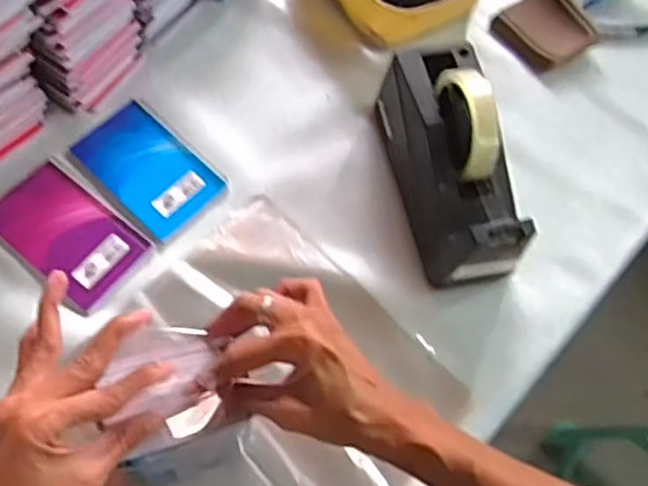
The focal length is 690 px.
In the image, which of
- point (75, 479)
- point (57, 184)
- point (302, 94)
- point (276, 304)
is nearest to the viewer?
point (75, 479)

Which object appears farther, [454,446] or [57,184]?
[57,184]

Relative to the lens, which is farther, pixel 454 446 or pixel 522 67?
pixel 522 67

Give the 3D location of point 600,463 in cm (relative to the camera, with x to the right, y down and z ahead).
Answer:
(53.3, 42.4, 144.0)

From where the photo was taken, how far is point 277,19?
72.7 cm

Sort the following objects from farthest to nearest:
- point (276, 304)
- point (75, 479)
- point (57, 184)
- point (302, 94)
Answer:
point (302, 94) > point (57, 184) > point (276, 304) > point (75, 479)

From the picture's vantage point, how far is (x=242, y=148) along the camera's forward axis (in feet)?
2.151

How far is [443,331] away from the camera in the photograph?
0.621 metres

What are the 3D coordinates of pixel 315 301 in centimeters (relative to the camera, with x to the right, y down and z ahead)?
(-0.7, 3.7, 46.6)

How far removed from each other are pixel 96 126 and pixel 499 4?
1.506ft

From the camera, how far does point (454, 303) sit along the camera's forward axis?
24.93 inches

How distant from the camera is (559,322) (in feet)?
2.093

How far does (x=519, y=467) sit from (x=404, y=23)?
449mm

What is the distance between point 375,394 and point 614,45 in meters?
0.546

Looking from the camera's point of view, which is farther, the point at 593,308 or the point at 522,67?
the point at 522,67

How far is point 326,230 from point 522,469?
0.969 ft

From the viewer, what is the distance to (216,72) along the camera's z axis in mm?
682

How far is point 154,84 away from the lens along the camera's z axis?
0.663 m

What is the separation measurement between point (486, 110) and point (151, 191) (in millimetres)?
302

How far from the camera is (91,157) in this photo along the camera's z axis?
0.626 metres

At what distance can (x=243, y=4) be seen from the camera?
2.439 feet

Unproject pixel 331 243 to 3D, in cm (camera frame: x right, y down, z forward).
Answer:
(0.5, -0.2, 63.9)

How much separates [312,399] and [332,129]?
13.64 inches
